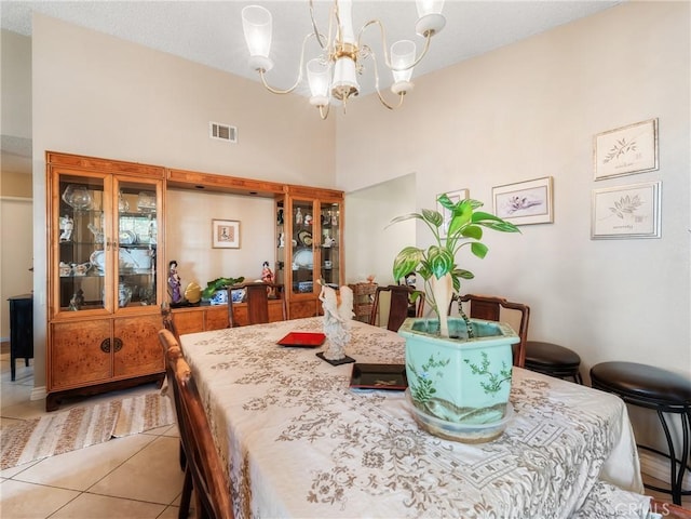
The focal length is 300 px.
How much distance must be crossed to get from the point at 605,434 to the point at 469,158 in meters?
2.37

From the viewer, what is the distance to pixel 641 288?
1.85 metres

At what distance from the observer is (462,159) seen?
9.16ft

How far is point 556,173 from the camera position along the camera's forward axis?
87.4 inches

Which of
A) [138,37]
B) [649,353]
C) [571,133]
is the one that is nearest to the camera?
[649,353]

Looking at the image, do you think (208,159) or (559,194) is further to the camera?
(208,159)

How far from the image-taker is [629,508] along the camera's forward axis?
79 cm

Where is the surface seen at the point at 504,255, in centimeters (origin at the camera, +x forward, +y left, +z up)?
(253, -134, 3)

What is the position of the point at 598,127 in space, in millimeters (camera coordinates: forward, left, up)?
(2014, -1692, 884)

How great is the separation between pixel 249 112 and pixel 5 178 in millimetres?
3480

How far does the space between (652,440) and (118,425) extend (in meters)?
3.57

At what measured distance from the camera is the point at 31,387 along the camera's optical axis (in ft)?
9.21

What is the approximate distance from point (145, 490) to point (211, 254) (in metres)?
2.26

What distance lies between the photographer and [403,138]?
131 inches

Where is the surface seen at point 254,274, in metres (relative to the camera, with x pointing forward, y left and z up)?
(3.71, 1.12, -0.18)

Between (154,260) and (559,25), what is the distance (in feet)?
12.6

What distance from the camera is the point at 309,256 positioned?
3777 mm

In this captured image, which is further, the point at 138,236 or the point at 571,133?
the point at 138,236

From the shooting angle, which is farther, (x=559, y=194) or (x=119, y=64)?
(x=119, y=64)

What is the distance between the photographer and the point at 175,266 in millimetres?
3092

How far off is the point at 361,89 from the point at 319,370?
11.1 ft

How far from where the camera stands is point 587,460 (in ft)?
2.66

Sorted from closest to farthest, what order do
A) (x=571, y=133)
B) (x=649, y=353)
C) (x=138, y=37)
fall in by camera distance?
(x=649, y=353)
(x=571, y=133)
(x=138, y=37)
